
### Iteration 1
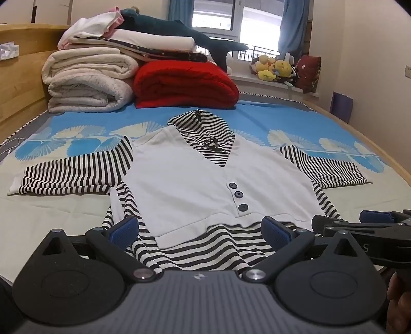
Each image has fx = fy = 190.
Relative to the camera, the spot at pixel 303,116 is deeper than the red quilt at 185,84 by 21 cm.
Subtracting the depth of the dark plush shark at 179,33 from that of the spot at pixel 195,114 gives -23 cm.

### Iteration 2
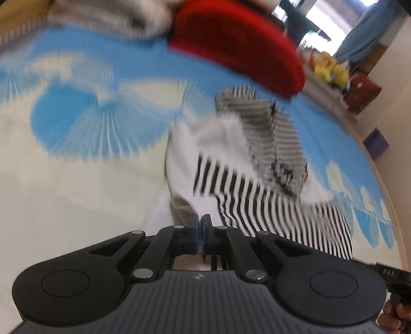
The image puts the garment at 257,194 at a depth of 31 cm.

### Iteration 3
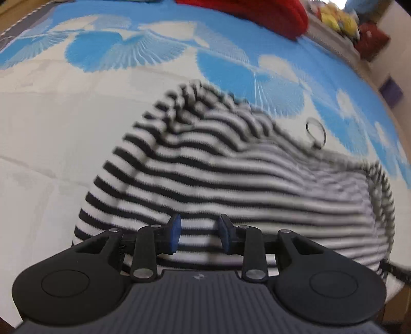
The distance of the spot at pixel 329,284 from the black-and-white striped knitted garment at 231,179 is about 14 cm.
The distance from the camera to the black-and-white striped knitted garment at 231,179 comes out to 18 cm.
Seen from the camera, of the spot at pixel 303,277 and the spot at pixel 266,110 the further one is the spot at pixel 266,110.
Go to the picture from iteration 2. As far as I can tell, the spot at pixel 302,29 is 61 cm from the camera.

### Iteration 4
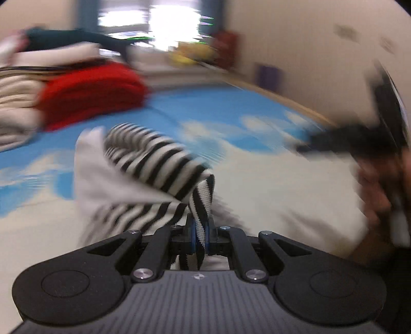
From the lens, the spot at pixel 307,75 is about 120 cm away.
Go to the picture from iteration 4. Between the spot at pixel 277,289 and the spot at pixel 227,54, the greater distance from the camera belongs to the spot at pixel 227,54.
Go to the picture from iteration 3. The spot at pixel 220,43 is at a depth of 40 cm.
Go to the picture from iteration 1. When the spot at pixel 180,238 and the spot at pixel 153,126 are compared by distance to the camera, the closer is the spot at pixel 180,238.
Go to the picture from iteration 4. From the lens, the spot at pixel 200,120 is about 77 cm away.
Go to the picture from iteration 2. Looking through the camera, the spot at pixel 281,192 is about 34 cm away.
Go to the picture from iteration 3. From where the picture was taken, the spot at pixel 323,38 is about 90 cm away.
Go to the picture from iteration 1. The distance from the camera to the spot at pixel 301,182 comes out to 49 cm.
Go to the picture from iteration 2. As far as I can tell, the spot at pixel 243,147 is 35 cm from the camera.
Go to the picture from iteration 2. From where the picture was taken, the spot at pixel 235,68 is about 64 cm away.
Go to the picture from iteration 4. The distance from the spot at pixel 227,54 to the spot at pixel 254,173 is 140 cm.
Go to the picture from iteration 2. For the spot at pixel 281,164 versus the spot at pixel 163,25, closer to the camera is the spot at pixel 281,164.
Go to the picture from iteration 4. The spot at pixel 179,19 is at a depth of 177 cm.
